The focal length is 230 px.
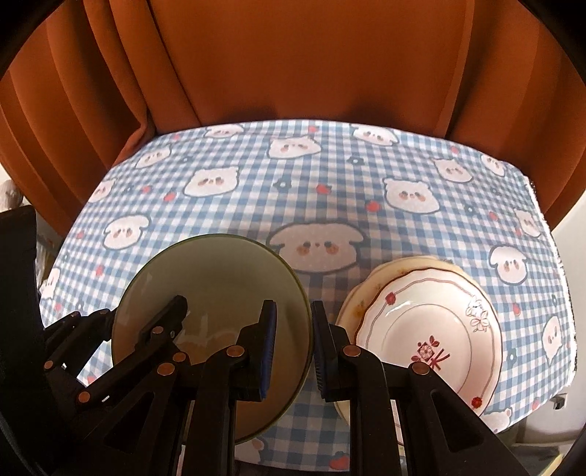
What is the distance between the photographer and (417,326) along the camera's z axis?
19.6 cm

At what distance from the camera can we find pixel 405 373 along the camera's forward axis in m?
0.069

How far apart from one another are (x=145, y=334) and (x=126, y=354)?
1.01 inches

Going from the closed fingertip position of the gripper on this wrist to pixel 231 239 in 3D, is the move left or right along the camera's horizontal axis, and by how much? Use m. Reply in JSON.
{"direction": "left", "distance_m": 0.040}

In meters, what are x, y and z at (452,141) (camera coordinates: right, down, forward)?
(0.403, -0.274, 0.405)

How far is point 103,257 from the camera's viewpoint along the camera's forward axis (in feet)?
0.958

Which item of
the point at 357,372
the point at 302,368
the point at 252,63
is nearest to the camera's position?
the point at 357,372

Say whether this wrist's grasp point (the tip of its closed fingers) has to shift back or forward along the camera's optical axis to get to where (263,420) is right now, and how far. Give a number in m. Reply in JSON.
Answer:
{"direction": "back", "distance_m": 0.040}

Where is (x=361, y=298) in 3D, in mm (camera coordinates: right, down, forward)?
(66, 45, 201)

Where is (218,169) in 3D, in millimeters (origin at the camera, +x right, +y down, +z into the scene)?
(-134, -148, 377)

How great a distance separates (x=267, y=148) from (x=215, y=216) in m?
0.181

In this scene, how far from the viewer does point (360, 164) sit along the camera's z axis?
1.201 ft

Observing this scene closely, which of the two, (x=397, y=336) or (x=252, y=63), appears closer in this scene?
(x=397, y=336)

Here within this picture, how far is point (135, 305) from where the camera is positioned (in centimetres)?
12.5

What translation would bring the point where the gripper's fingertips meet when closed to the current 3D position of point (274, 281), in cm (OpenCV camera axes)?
(-1.1, -1.8, 0.6)

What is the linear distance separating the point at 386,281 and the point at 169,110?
1.904 feet

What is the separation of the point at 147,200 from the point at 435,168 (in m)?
0.564

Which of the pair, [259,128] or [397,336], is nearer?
[397,336]

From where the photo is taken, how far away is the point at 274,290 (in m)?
0.136

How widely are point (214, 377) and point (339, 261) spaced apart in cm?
22.4

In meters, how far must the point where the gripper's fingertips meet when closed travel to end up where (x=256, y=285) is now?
0.033

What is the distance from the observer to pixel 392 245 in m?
0.277

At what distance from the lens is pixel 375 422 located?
46mm

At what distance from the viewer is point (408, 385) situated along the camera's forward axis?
0.063 m

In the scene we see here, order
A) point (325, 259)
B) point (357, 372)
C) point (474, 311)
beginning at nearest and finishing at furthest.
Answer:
point (357, 372), point (474, 311), point (325, 259)

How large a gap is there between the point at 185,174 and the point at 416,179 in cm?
42.9

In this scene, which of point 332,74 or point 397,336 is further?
point 332,74
